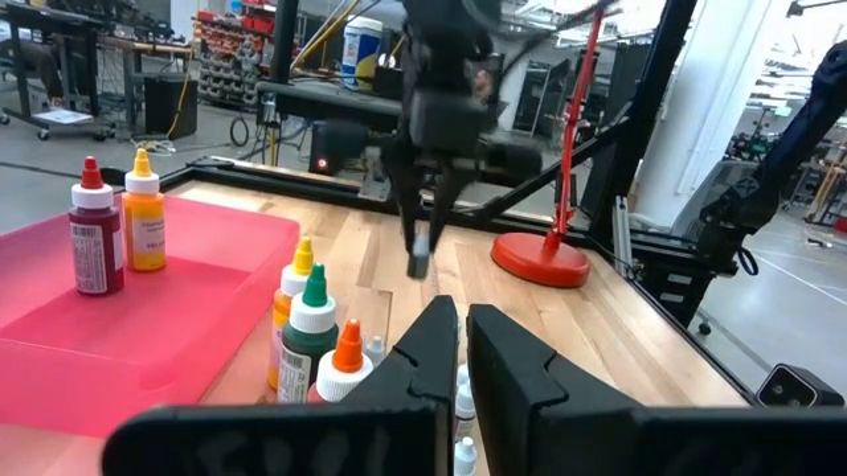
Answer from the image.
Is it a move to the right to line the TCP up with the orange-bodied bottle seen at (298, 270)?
no

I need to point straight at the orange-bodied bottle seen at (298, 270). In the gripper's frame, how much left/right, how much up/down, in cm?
left 9.8, then down 6.2

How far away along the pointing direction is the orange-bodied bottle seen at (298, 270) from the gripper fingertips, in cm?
16.9

